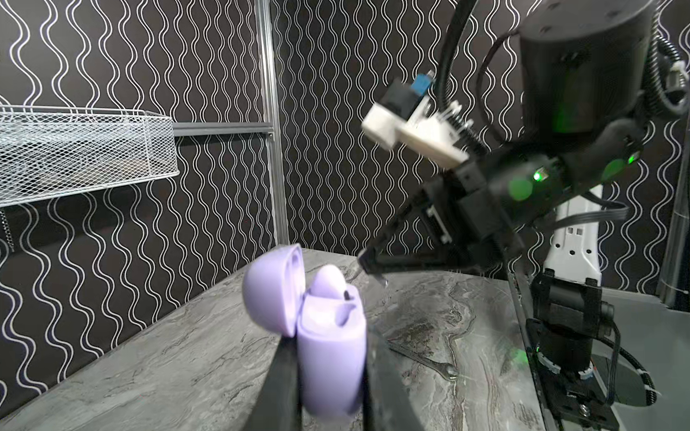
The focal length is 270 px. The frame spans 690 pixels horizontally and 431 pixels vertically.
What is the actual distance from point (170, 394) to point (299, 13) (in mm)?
937

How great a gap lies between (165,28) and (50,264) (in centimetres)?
51.8

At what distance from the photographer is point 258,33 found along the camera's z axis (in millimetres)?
853

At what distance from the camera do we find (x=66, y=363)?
51.1 centimetres

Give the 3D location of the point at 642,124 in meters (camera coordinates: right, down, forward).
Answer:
(0.191, -0.056, 0.179)

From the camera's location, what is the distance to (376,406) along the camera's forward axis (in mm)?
70

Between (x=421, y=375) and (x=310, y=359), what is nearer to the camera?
(x=310, y=359)

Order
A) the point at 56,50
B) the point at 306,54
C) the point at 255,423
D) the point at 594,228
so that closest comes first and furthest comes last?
the point at 255,423, the point at 594,228, the point at 56,50, the point at 306,54

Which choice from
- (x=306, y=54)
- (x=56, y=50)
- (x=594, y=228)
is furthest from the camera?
(x=306, y=54)

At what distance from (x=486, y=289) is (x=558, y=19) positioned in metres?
0.64

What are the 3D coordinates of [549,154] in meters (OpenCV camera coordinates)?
(0.140, -0.040, 0.191)

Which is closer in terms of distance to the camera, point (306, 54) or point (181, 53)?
point (181, 53)

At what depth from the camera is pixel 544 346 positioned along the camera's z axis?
466 mm

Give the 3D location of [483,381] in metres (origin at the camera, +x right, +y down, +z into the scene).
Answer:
(0.215, 0.238, 0.460)

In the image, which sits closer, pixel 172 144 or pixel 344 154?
pixel 172 144

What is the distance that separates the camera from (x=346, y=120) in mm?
833

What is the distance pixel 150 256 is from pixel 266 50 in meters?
0.68

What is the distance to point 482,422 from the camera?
1.326 ft

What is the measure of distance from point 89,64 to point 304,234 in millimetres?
718

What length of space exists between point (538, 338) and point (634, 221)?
1.162 ft

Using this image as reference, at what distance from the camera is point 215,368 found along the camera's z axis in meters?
0.50

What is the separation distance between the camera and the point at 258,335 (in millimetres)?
571

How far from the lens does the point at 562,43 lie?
0.466 ft
